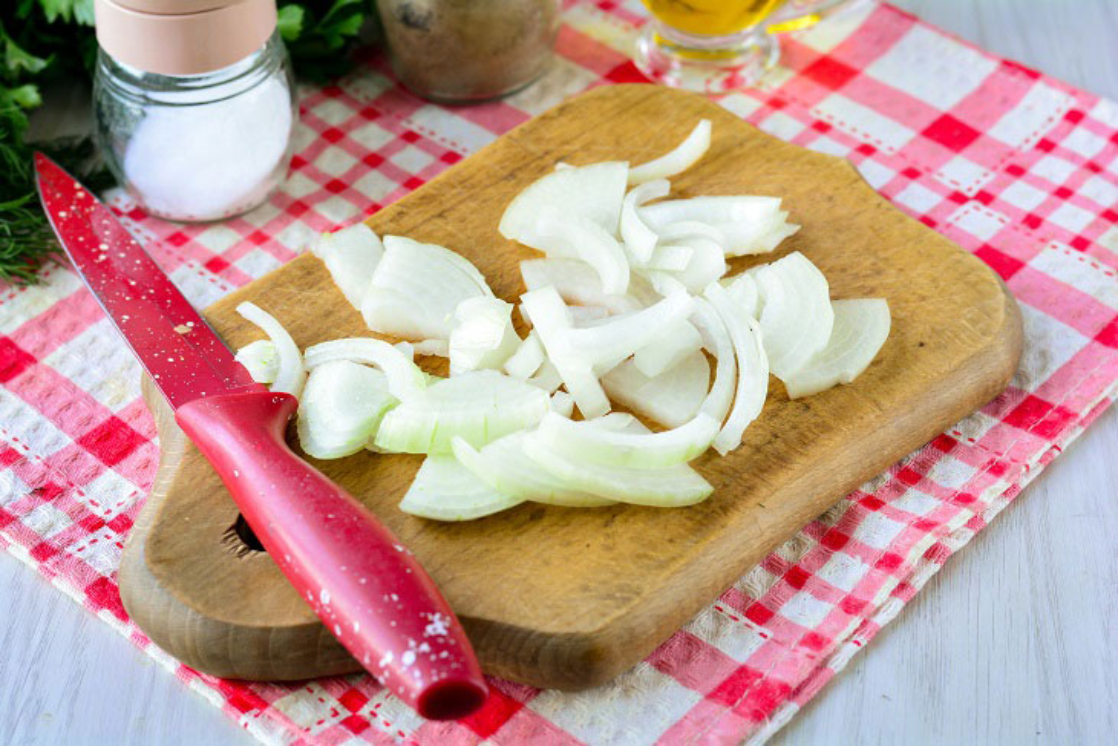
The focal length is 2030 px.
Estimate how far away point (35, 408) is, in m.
0.672
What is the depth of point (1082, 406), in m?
0.670
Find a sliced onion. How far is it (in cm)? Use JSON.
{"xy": [622, 478], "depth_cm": 59.5}
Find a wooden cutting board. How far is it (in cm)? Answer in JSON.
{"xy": [604, 552], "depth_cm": 59.0}
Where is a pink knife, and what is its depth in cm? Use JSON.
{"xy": [270, 471], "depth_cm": 57.4}
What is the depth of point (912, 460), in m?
0.652
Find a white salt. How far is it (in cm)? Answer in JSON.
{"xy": [210, 152], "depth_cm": 72.0}
